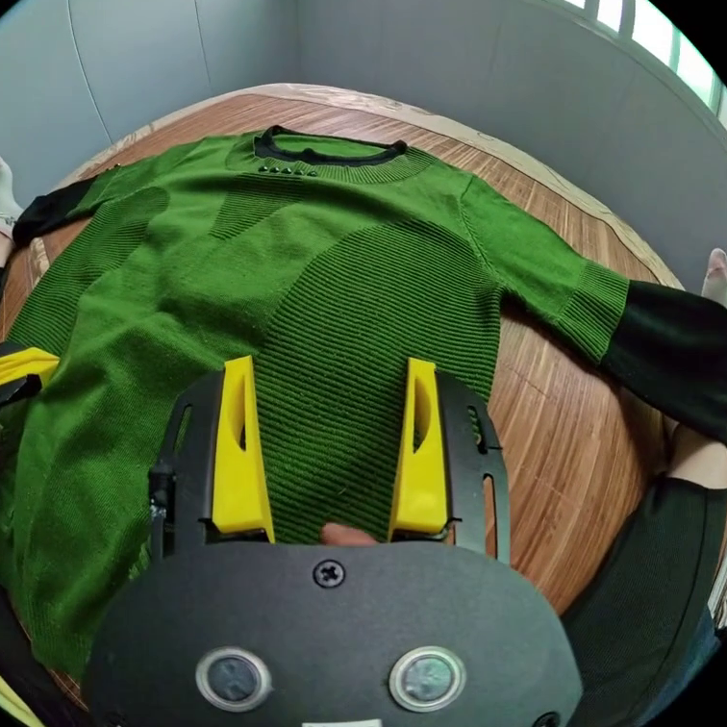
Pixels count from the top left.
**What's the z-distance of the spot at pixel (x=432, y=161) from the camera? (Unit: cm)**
~35.4 cm

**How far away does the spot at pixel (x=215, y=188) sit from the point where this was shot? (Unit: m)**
~0.288 m

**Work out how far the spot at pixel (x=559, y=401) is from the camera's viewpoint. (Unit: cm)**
~21.0 cm

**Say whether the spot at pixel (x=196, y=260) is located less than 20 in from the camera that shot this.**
Yes

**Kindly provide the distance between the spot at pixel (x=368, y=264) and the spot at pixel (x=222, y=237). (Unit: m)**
~0.158 m

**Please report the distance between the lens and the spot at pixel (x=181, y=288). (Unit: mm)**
~206 mm

